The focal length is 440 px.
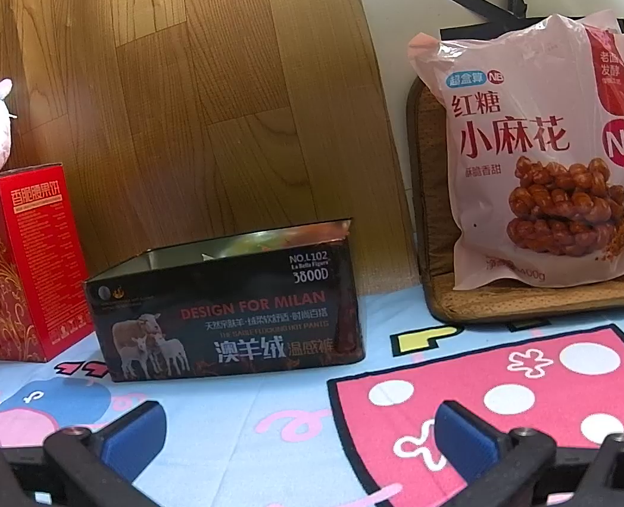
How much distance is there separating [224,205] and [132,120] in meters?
0.142

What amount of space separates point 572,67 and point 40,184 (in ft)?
1.711

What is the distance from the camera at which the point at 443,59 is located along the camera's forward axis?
361mm

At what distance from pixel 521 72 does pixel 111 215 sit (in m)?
0.453

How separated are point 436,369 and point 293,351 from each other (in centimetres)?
9.6

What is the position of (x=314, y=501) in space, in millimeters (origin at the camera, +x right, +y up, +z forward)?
(2, -105, 169)

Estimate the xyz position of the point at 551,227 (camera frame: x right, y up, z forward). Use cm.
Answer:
(19.6, 2.6, 32.8)

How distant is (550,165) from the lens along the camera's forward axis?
1.048 ft

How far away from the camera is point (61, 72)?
444 mm

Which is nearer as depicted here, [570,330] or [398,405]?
[398,405]

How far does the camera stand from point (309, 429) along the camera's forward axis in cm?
22.3

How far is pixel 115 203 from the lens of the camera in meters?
0.474

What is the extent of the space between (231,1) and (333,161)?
0.199 meters

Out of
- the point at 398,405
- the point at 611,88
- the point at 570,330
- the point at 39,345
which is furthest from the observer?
the point at 39,345

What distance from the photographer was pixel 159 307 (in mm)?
297

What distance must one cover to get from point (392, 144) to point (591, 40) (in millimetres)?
225

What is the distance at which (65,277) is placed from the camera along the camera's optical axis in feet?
1.401

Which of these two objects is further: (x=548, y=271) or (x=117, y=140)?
(x=117, y=140)

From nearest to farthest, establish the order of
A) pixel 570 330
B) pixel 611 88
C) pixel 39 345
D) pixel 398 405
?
1. pixel 398 405
2. pixel 570 330
3. pixel 611 88
4. pixel 39 345

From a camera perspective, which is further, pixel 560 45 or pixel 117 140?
pixel 117 140

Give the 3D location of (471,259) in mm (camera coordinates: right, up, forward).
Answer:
(145, -3, 385)

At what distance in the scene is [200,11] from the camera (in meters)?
0.403

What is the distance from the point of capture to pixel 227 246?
409 mm
